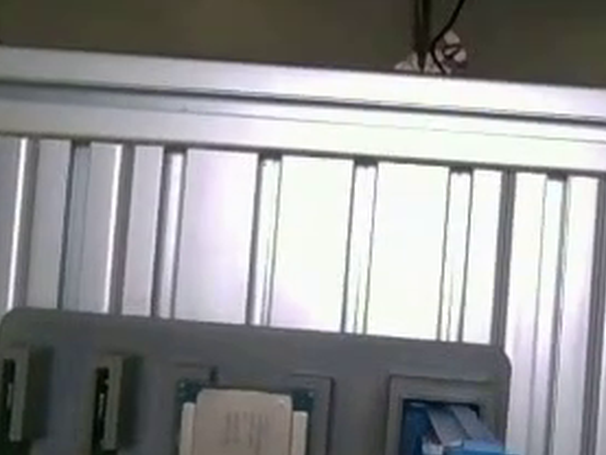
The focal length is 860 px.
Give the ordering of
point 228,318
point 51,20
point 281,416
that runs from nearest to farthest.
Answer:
point 281,416
point 228,318
point 51,20

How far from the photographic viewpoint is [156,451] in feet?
1.132

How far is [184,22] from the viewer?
4.048ft

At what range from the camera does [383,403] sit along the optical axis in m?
0.335

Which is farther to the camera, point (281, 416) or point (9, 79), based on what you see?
point (9, 79)

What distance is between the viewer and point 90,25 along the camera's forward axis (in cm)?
124.8

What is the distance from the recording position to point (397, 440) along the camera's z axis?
1.067ft

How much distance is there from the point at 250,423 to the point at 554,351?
124 mm

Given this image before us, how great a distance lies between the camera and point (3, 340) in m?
0.357

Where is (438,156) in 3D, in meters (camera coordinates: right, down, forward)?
(0.056, -0.029, 0.351)

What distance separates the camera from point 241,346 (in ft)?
1.132

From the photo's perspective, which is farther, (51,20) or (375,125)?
(51,20)

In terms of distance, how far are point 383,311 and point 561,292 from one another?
0.073 metres

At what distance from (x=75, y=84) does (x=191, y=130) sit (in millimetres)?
52

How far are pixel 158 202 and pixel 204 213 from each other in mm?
19

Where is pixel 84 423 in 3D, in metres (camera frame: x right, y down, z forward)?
(-0.086, 0.078, 0.349)

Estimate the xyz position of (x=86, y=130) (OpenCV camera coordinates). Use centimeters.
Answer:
(-8.7, -3.9, 36.8)

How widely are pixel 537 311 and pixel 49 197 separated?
0.205 m

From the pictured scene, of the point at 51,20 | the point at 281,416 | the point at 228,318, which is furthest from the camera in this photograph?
the point at 51,20

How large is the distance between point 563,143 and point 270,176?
0.397 ft

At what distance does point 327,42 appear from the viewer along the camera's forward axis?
47.60 inches

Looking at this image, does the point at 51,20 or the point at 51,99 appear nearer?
the point at 51,99

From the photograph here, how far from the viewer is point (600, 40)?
3.799 feet
